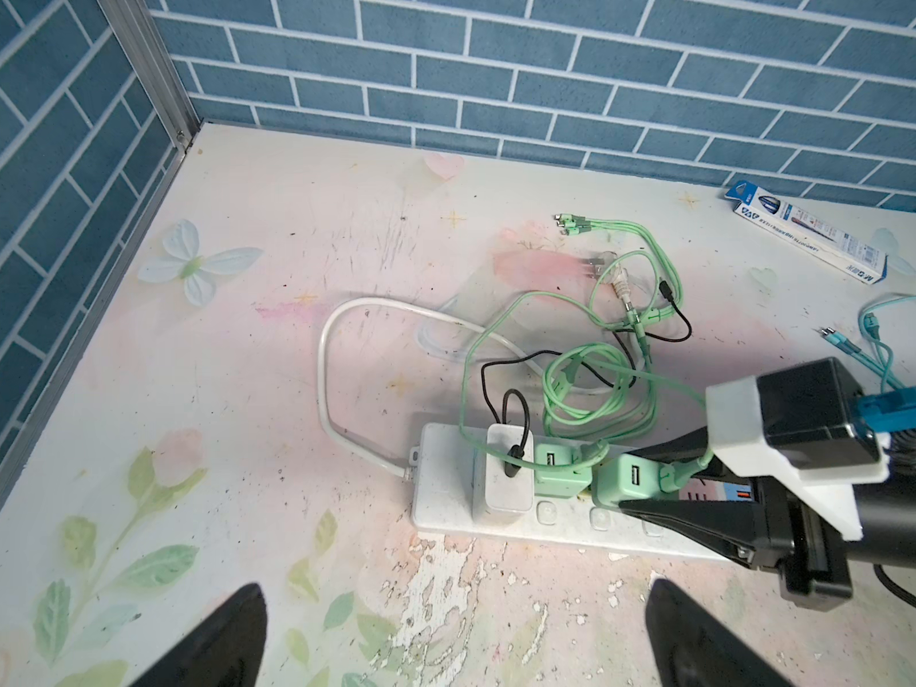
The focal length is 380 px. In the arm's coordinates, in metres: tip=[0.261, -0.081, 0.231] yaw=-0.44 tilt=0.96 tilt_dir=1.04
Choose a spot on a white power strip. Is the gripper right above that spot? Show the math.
White power strip: at (561, 521)
Spot straight below the gripper: (410, 598)
Gap right in the image: about 0.111 m
Gap up in the image: about 0.047 m
Image right, in the arm's axes = (cos(yaw), sin(yaw)) = (cos(-0.44), sin(-0.44)) = (0.905, -0.426)
Image up, in the arm's axes = (-sin(yaw), cos(yaw)) = (0.426, 0.905)
Move = gap right * image right + gap up * image up = 0.111 * (0.905, -0.426) + 0.047 * (0.426, 0.905) = (0.120, -0.005) m
New position = tip + move = (0.261, -0.081) + (0.120, -0.005) = (0.381, -0.086) m
Length of the move = sqrt(0.120^2 + (-0.005)^2) = 0.120 m
Lined up (within 0.02 m)? 0.120 >= 0.02, so no
